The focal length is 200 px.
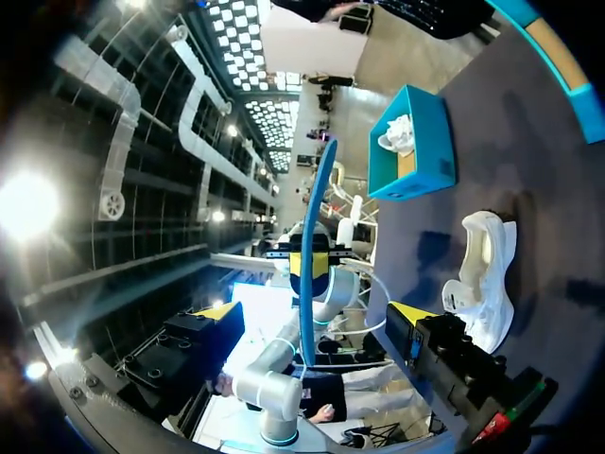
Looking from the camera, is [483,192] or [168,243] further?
[168,243]

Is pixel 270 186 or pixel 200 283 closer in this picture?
pixel 200 283

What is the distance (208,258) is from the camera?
6492 millimetres

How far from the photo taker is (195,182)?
552.2 centimetres

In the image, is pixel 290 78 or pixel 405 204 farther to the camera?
pixel 290 78

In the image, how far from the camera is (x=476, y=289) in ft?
0.91

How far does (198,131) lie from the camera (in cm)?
494.1

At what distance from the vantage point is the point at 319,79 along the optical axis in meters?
5.06

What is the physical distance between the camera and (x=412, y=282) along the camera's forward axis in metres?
0.63

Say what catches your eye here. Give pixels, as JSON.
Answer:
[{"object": "insole", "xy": [311, 246]}, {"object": "shoe", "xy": [486, 273]}]

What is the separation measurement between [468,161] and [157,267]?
634.4 centimetres

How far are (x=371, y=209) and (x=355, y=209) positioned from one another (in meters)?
0.64

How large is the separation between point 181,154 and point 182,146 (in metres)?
0.30

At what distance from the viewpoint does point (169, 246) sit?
15.678 ft

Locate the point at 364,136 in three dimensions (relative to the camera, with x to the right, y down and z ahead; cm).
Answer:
(102.9, -203.2, 379.1)

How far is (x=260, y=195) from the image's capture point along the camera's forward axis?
7710mm

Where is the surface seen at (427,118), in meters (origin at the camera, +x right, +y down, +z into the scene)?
(0.311, -0.317, 0.423)

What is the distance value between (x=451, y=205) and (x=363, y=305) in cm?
286.9
